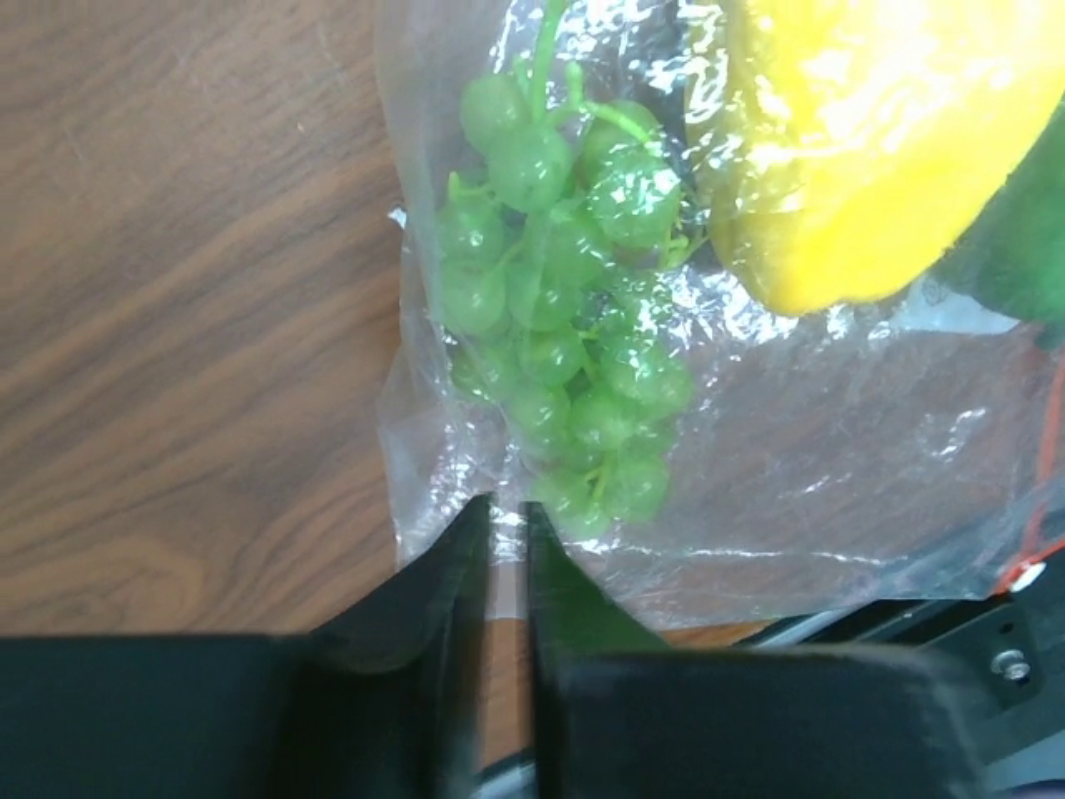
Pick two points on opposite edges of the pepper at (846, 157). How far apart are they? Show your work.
Physical span ≈ 7.1 cm
Opposite edges: (694, 157), (1022, 157)
Span in the image = 1022 - 694 = 328 px
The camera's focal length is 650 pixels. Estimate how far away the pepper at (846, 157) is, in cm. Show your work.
Distance from the camera = focal length * physical span / span in the image = 650 * 7.1 / 328 = 14.1 cm
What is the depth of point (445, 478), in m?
0.21
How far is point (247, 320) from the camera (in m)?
0.19
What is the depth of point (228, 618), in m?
0.24
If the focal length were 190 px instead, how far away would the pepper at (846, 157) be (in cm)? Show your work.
Distance from the camera = focal length * physical span / span in the image = 190 * 7.1 / 328 = 4.1 cm
